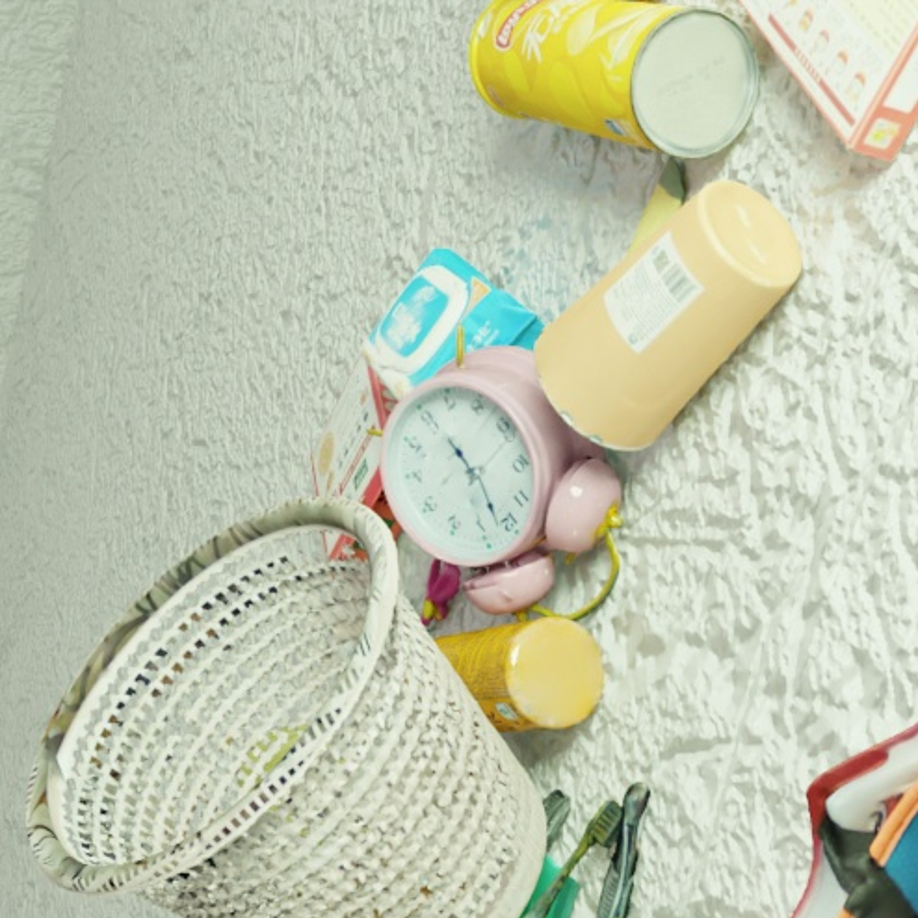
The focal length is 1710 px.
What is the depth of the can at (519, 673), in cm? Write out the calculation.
Edges: (441, 651), (601, 651)
True size ≈ 8.7 cm
Size in pixels = 601 - 441 = 160 px
Distance = focal length × true size / size in pixels = 1710 × 8.7 / 160 = 93.0 cm
